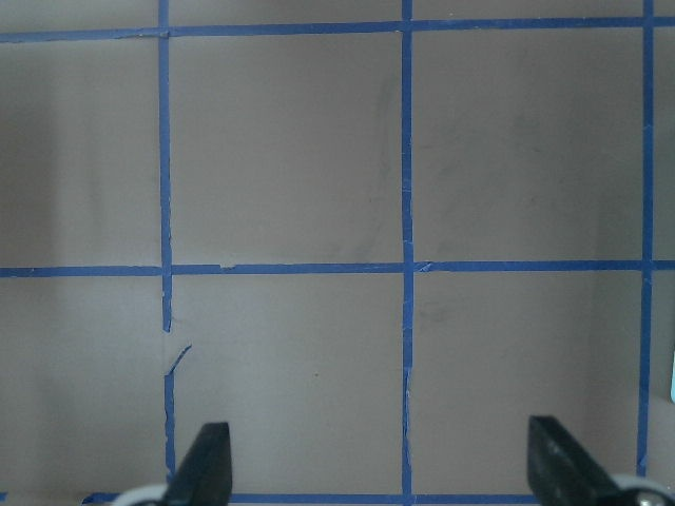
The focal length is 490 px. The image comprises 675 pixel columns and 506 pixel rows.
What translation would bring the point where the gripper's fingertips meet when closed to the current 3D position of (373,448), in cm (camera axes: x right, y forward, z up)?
(2.0, 34.3, -14.5)

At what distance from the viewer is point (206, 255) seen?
1.635ft

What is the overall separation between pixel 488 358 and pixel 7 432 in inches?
20.08

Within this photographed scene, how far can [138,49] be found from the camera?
49.0 centimetres

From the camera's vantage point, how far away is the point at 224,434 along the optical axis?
0.139 metres

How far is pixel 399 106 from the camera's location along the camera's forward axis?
19.16 inches

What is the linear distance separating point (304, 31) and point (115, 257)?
29.9 centimetres

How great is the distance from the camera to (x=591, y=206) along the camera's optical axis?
487 millimetres

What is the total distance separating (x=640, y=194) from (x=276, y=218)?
1.198 feet

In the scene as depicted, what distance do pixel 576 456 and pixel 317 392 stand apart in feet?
1.323

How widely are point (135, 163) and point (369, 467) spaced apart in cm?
39.4

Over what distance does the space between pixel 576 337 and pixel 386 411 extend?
0.207m

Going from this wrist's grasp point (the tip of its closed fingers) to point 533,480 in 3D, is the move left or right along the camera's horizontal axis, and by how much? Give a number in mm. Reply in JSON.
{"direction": "right", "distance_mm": 45}

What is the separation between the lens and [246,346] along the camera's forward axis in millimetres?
502

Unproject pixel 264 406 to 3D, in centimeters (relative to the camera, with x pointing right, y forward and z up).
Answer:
(-8.2, 50.4, -16.2)

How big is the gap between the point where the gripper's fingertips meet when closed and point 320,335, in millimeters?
343

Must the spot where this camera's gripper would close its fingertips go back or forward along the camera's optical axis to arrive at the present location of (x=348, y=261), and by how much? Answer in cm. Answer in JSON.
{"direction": "forward", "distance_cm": 33.6}

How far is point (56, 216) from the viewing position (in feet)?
1.641

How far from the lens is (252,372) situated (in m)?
0.503

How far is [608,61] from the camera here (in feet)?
1.572

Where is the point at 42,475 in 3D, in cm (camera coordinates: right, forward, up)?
(-32.0, 51.3, -24.0)

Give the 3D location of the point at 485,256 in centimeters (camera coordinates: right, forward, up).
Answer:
(14.3, 49.2, -0.7)
